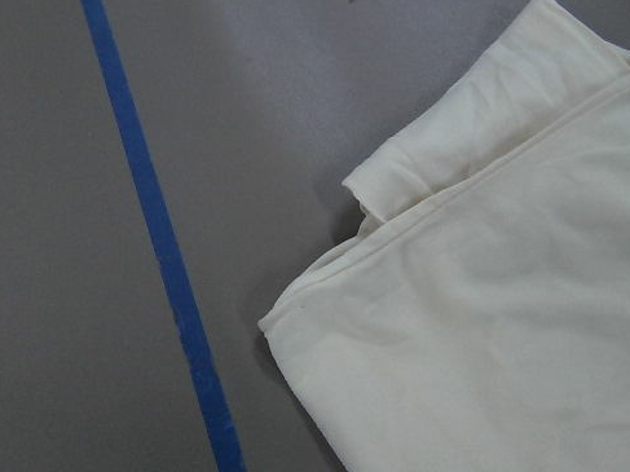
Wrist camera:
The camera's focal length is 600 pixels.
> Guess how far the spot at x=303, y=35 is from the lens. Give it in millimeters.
About 292 mm
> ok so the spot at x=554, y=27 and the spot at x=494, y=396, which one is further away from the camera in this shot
The spot at x=554, y=27
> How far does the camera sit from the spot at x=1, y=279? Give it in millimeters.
About 258 mm
